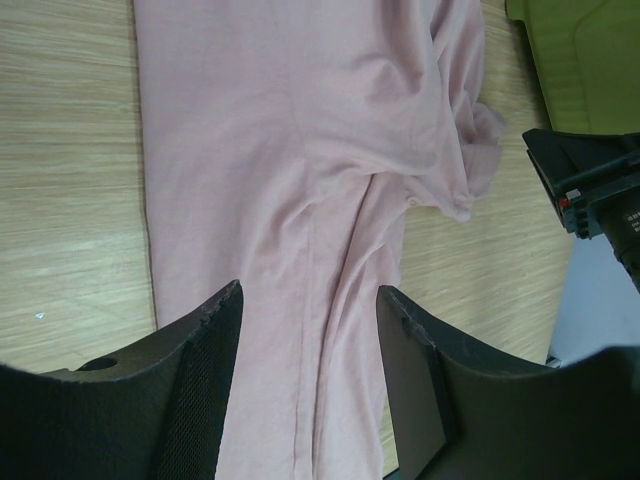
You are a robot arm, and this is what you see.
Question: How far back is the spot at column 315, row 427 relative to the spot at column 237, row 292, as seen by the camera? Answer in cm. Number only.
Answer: 24.6

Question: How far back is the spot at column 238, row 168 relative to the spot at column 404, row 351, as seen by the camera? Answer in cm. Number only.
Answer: 16.4

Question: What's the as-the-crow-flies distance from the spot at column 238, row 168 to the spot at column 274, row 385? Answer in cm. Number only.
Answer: 19.0

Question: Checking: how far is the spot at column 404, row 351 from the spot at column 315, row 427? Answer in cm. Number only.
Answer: 32.0

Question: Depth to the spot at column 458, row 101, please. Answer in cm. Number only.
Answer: 36.4

